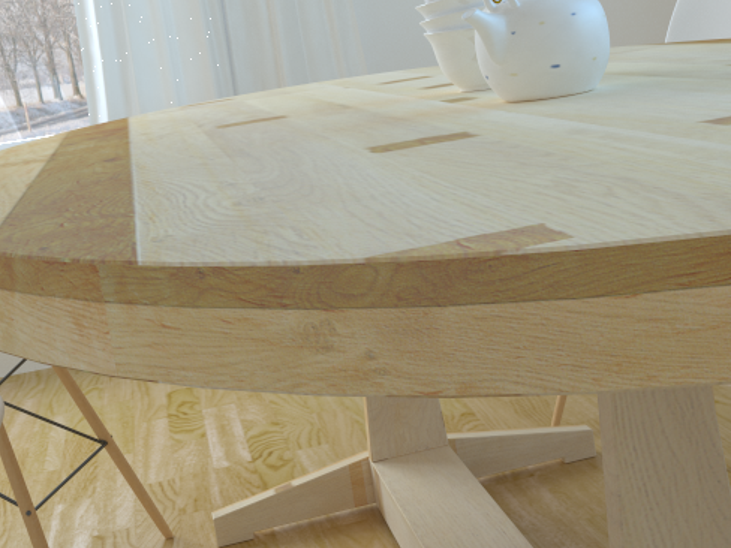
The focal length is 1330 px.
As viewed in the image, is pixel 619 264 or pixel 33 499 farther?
pixel 33 499

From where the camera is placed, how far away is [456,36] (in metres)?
1.64

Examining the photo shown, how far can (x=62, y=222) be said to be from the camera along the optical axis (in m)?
0.96

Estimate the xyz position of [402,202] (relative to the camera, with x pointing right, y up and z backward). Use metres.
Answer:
(0.02, 0.04, -0.79)

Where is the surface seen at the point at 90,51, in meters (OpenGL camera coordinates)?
(-0.76, 0.62, -3.71)

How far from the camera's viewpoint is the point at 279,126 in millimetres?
1582

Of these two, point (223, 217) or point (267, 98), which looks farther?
point (267, 98)

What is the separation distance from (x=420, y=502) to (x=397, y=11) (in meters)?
2.13

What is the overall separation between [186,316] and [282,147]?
23.6 inches

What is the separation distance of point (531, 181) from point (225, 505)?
1823 mm

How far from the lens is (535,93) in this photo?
1.38 meters

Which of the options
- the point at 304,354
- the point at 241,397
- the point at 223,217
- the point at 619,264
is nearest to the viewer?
the point at 619,264

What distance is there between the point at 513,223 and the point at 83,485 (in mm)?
2256

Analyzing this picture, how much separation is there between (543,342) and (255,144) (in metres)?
0.82

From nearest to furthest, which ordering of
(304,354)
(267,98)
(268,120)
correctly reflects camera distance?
(304,354) < (268,120) < (267,98)

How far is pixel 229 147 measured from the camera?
139 centimetres

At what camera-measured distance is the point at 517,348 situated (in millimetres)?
599

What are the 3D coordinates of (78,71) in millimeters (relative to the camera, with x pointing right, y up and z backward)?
(-819, 584, -3855)

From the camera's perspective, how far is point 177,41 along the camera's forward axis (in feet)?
12.1

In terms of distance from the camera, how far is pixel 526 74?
1.36 m

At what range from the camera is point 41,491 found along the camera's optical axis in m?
2.79

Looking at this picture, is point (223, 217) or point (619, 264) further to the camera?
point (223, 217)

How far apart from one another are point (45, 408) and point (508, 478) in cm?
148
